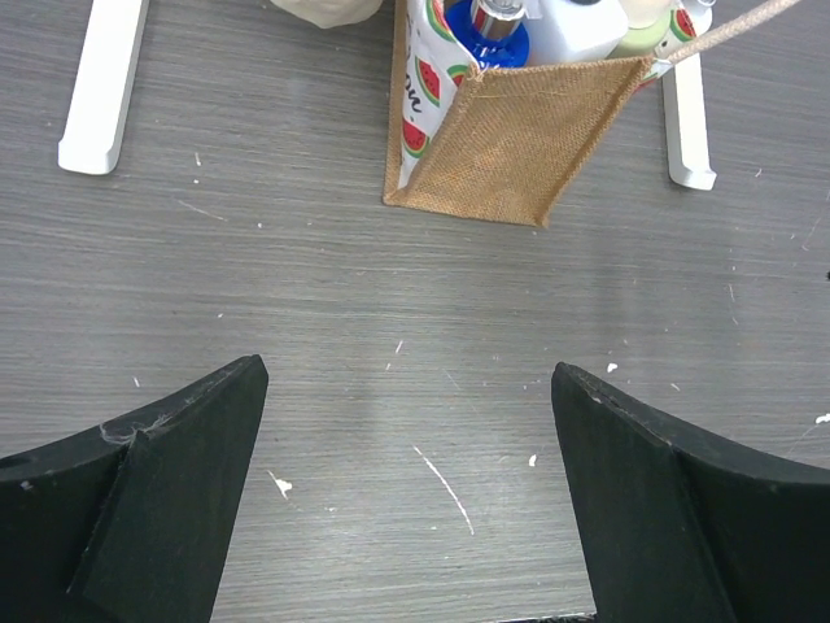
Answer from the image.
the canvas bag at column 516, row 133 lateral side: Right.
end effector to the canvas bag at column 516, row 133 axial: 9 inches.
